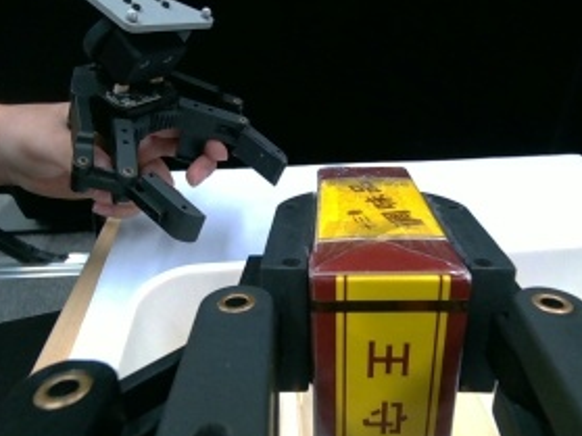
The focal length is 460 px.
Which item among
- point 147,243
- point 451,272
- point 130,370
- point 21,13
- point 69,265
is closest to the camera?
point 451,272

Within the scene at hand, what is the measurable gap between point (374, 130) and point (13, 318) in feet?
3.31

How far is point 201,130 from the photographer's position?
1.013 feet

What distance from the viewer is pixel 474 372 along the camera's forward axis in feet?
0.27

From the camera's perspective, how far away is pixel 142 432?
66 millimetres

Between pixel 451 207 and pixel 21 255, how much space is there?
1.39 m

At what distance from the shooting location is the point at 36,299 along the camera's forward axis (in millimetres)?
1207

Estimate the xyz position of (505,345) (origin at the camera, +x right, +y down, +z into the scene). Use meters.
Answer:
(0.035, 0.021, 0.072)

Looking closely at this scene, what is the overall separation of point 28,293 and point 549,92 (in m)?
1.47

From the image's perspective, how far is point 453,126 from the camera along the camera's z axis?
1183mm

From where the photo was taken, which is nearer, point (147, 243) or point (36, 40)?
point (147, 243)

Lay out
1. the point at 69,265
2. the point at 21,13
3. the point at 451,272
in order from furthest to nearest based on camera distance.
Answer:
the point at 69,265 > the point at 21,13 > the point at 451,272

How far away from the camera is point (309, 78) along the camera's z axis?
1.09 meters

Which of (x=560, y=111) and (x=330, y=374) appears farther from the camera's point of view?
(x=560, y=111)

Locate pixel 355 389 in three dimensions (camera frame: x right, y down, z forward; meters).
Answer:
(0.012, 0.031, 0.081)

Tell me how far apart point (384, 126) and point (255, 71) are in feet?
1.17

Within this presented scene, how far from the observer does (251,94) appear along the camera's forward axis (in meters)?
1.10

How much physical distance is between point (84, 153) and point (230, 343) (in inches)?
8.16

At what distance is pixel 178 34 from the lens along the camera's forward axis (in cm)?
27.7

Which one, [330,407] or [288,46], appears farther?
[288,46]

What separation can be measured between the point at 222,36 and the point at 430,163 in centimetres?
70.7

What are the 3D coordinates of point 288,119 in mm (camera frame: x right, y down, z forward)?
(-3, -246, 1139)

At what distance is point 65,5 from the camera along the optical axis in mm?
975
